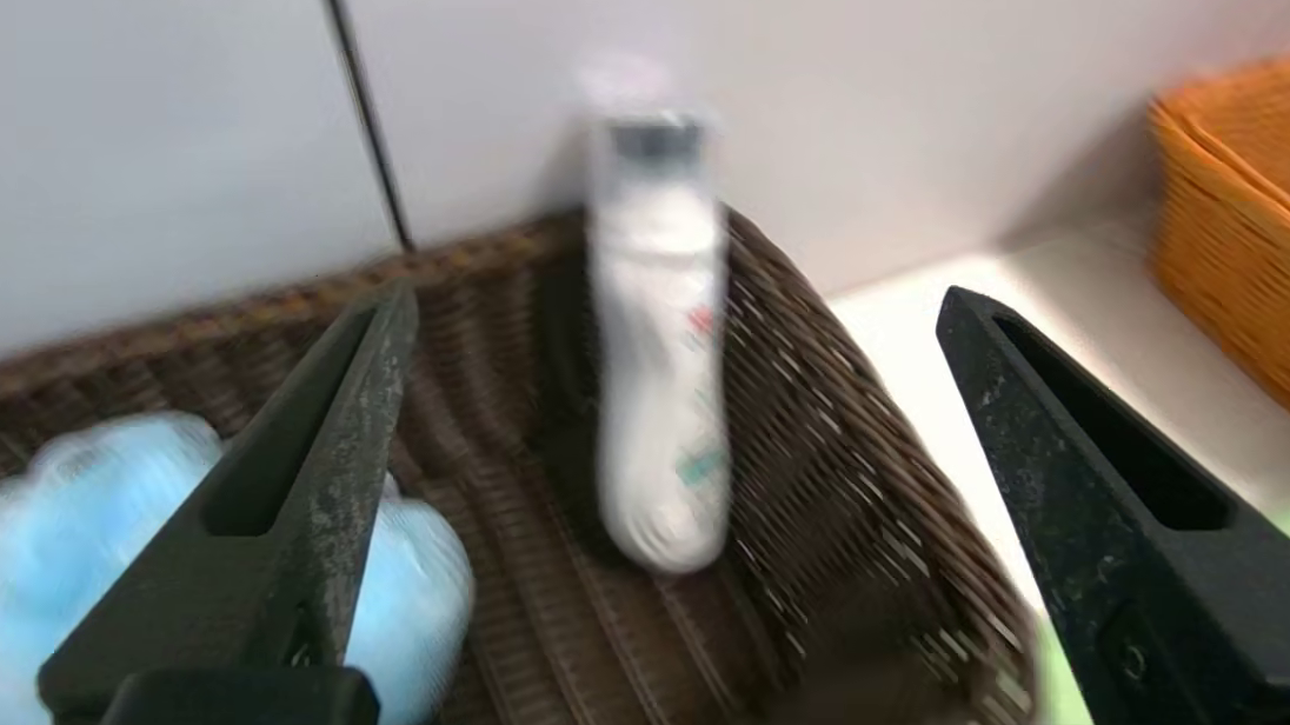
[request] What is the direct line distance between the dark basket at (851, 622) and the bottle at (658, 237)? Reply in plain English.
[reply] Just about 0.130 m.
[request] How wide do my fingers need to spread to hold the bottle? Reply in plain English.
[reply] I'd put it at 0.038 m.
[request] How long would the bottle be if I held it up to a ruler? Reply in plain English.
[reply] Estimated 0.156 m.
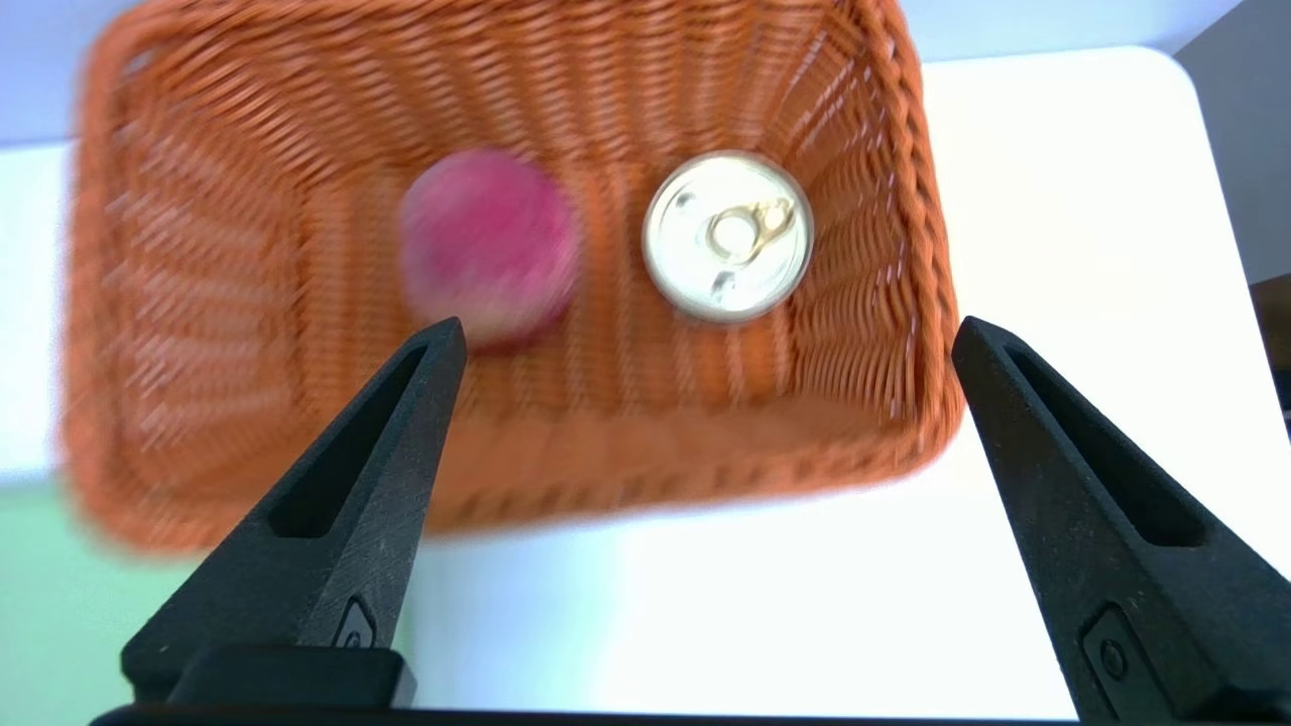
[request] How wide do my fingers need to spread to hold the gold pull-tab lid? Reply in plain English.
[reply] I'd put it at 0.022 m.
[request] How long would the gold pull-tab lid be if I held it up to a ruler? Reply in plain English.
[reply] Estimated 0.038 m.
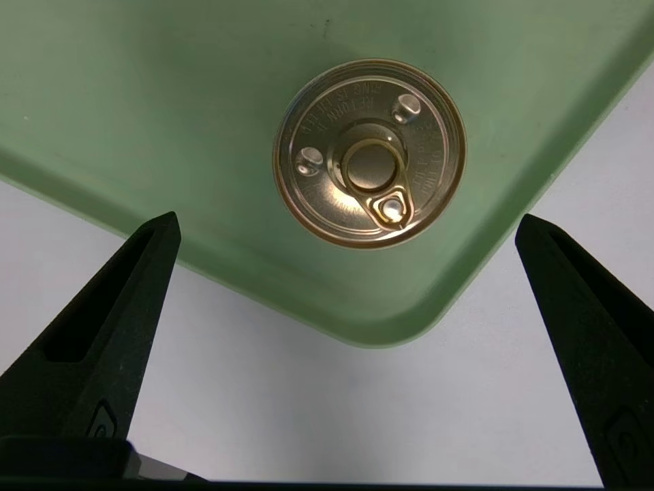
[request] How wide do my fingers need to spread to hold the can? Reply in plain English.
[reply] I'd put it at 0.065 m.
